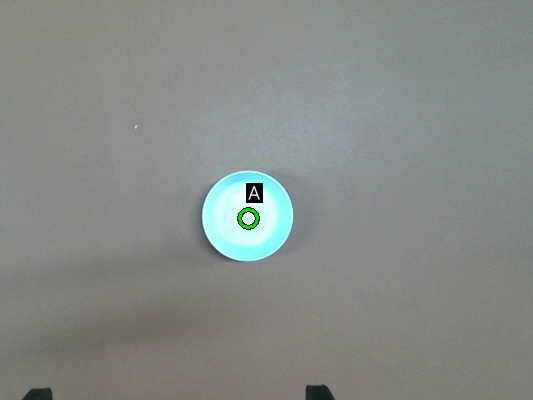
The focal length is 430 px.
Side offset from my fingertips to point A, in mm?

right by 70 millimeters

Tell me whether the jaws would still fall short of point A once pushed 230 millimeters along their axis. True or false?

true

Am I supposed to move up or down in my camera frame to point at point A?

up

